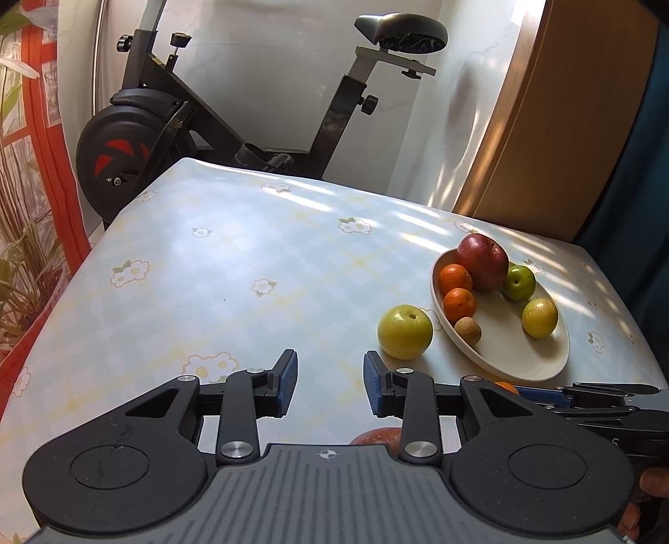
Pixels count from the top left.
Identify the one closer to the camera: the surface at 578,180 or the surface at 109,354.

The surface at 109,354

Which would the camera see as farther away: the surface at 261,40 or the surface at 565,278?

The surface at 261,40

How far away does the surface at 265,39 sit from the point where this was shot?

0.770 m

